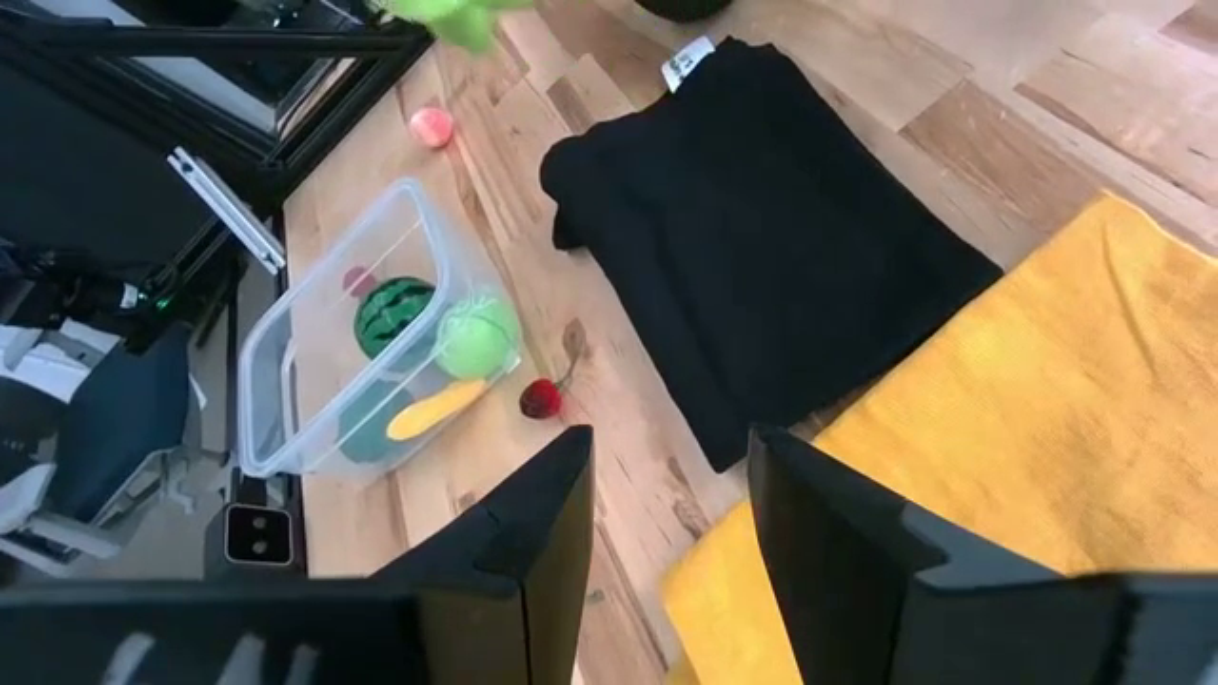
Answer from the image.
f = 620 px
how wide would u say the black cloth at column 788, row 273 is
(1) 13.9 cm
(2) 6.6 cm
1
camera to the yellow cloth at column 1038, row 425 distance pls
(1) 14.1 cm
(2) 32.0 cm
(3) 21.3 cm
3
what is distance of the striped watermelon at column 394, row 303 to the camera
(1) 37.3 cm
(2) 7.8 cm
(3) 17.1 cm
1
